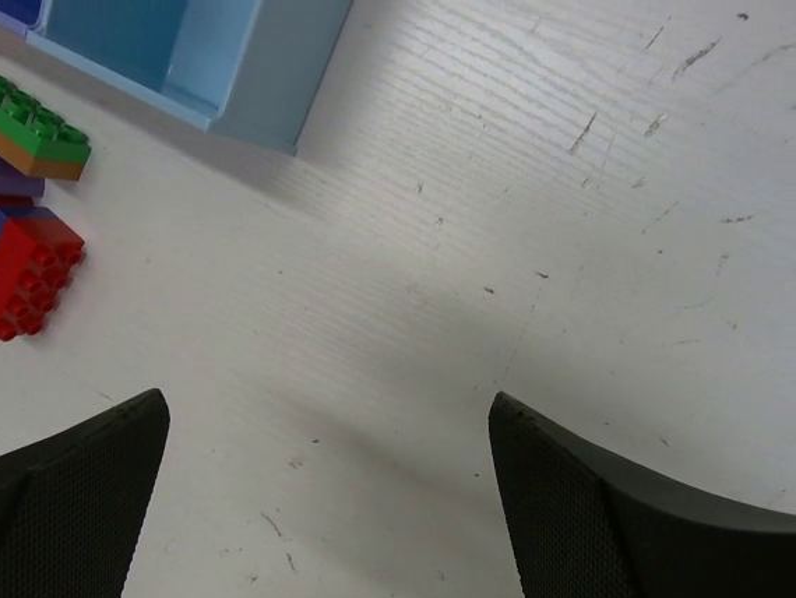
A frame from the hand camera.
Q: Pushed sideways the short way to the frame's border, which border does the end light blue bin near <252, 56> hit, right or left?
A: left
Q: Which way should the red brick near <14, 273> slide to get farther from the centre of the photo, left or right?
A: left
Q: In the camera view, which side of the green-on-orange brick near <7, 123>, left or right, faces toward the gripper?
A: right
